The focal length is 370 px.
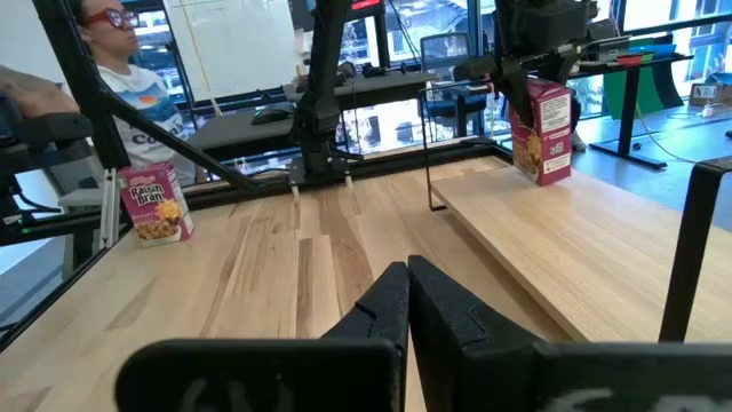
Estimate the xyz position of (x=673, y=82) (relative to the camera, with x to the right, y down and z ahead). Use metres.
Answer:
(3.175, -1.322, 3.892)

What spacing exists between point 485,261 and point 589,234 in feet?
0.37

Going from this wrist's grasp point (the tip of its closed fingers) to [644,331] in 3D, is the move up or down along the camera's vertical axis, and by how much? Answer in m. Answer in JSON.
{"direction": "down", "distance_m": 0.064}

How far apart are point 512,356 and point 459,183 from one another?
0.51m

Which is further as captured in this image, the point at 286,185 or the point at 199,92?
the point at 199,92

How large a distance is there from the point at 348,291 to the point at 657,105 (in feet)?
15.99

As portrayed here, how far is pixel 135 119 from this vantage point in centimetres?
65.4

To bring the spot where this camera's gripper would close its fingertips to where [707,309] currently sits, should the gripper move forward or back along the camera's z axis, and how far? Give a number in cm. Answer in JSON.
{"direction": "forward", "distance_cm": 14.5}

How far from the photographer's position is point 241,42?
271.2cm

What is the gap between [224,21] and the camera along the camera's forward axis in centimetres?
263.4

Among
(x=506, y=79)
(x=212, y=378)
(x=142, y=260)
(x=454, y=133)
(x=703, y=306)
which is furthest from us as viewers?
(x=454, y=133)

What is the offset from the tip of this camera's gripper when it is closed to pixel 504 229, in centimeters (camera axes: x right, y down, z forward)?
(13.1, 0.5, 28.8)

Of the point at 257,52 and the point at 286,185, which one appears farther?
the point at 257,52

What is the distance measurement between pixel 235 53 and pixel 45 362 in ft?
9.12

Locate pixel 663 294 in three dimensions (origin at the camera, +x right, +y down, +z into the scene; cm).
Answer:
(21.5, 6.4, 27.2)

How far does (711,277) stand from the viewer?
0.928 ft

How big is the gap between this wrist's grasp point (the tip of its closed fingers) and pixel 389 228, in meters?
0.43

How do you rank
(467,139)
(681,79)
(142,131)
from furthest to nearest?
(681,79), (467,139), (142,131)

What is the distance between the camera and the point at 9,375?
1.172ft

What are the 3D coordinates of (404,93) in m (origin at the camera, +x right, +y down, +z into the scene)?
(0.097, -0.356, 1.154)

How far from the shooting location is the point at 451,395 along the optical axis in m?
0.07

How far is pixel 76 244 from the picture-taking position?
73.7 centimetres

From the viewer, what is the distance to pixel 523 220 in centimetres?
40.9

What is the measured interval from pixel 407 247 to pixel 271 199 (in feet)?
1.16

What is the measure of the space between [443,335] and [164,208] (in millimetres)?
612

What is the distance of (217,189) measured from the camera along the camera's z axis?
2.526 feet

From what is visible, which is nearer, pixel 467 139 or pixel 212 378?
pixel 212 378
